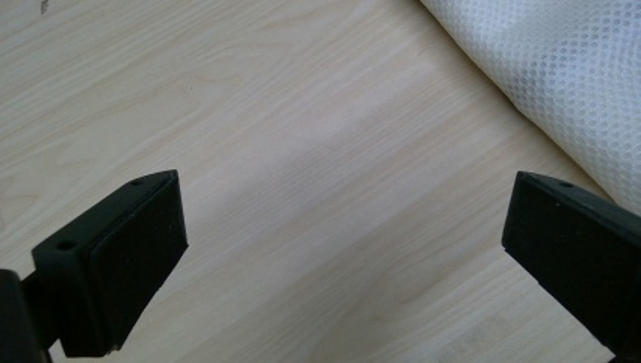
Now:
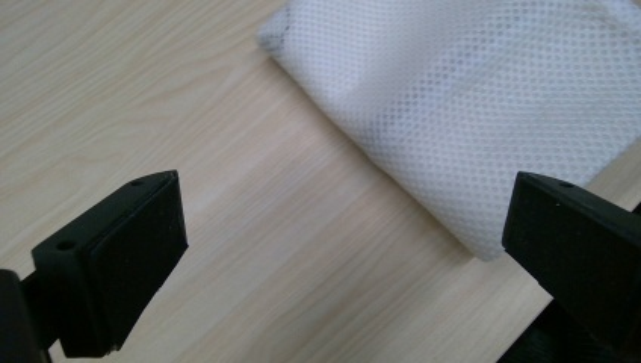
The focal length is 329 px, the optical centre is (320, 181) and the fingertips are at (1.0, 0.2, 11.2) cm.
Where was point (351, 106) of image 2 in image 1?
[506, 46]
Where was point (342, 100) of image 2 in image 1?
[495, 38]
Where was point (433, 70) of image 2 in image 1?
[622, 8]
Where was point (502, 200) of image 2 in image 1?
out of view
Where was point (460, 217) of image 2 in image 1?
[623, 179]
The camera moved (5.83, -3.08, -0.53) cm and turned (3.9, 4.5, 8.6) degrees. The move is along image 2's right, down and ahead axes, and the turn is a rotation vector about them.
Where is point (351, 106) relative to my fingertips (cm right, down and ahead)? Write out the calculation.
Same point in image 1: (506, 46)
Lens distortion: small
Corrected for the turn = (506, 46) rotated by (-3.9, -4.5, -8.6) degrees = (450, 53)
Shift in x = 450 - 351 = 99 px
Pixels from centre = 450 - 320 = 130 px
Depth = (focal length × move right - pixels from centre × move ahead) / shift = (329 × 5.83 - 130 × (-0.53)) / 99 = (1918.07 - (-68.9)) / 99 = 1986.97 / 99 = 20.1 cm
Right of the camera = (x - centre x) × depth / focal length = (351 - 320) × 20.1 / 329 = 1.9 cm
Down from the camera = (y - centre y) × depth / focal length = (106 - 181) × 20.1 / 329 = -4.6 cm
From the fingertips = (right, down, depth) - fingertips = (1.9, -4.6, 20.1) - (1.0, 0.2, 11.2) = (0.9, -4.8, 8.9) cm
Between the fingers? no
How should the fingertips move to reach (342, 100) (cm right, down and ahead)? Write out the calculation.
Same point in image 1: (495, 38)
Lens distortion: small
Corrected for the turn = (495, 38) rotated by (-3.9, -4.5, -8.6) degrees = (439, 47)
Shift in x = 439 - 342 = 97 px
Pixels from centre = 439 - 320 = 119 px
Depth = (focal length × move right - pixels from centre × move ahead) / shift = (329 × 5.83 - 119 × (-0.53)) / 97 = (1918.07 - (-63.07)) / 97 = 1981.14 / 97 = 20.4 cm
Right of the camera = (x - centre x) × depth / focal length = (342 - 320) × 20.4 / 329 = 1.4 cm
Down from the camera = (y - centre y) × depth / focal length = (100 - 181) × 20.4 / 329 = -5.0 cm
From the fingertips = (right, down, depth) - fingertips = (1.4, -5.0, 20.4) - (1.0, 0.2, 11.2) = (0.4, -5.2, 9.2) cm
Between the fingers? no
